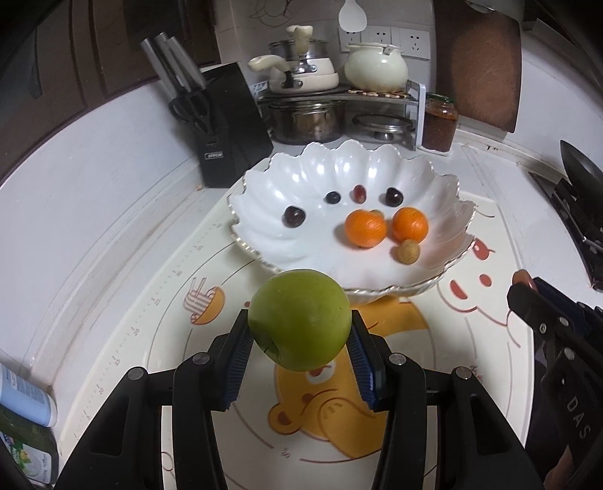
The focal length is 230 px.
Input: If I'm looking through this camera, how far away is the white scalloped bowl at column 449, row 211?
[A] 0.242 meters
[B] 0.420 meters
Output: [A] 0.242 meters
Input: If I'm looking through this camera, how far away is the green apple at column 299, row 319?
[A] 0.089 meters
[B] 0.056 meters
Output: [A] 0.089 meters
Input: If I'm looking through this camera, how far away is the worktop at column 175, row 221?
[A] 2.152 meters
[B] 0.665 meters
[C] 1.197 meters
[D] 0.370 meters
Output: [D] 0.370 meters
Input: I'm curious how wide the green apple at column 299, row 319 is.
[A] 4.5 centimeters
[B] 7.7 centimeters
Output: [A] 4.5 centimeters
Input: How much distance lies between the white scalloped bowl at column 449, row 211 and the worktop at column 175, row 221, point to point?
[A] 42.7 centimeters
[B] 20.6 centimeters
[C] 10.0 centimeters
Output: [A] 42.7 centimeters
